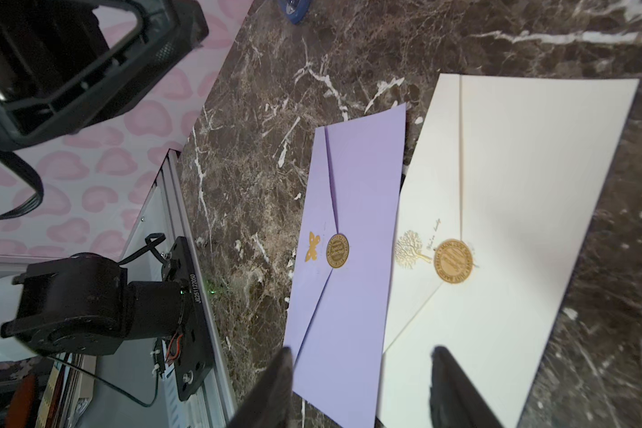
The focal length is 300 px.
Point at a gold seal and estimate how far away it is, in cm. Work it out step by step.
Location: (453, 258)
Opposite edges: (433, 261), (472, 261)
Size in the image = 472 - 433 = 39 px
Real size ≈ 2.4 cm
Distance = focal length * real size / size in the image = 300 * 2.4 / 39 = 18.5 cm
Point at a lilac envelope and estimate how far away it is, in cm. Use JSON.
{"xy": [337, 312], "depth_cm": 23.9}
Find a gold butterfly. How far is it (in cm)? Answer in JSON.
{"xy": [313, 237], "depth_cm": 27.4}
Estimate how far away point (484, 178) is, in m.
0.18
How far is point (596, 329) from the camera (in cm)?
13.9
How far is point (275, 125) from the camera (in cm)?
36.0
